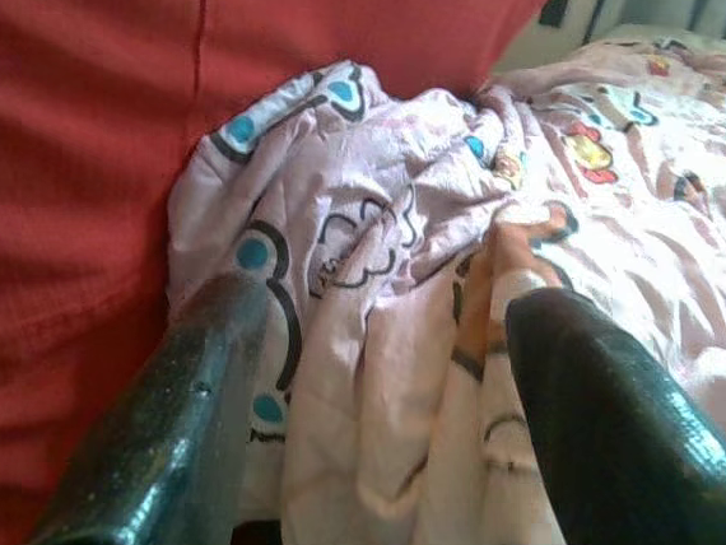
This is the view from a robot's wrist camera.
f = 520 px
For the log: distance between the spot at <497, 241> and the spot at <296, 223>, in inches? 6.3
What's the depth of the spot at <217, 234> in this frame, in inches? 16.9
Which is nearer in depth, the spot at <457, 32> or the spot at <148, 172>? spot at <148, 172>
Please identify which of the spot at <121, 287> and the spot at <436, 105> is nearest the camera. spot at <121, 287>
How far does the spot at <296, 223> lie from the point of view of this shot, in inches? 16.7
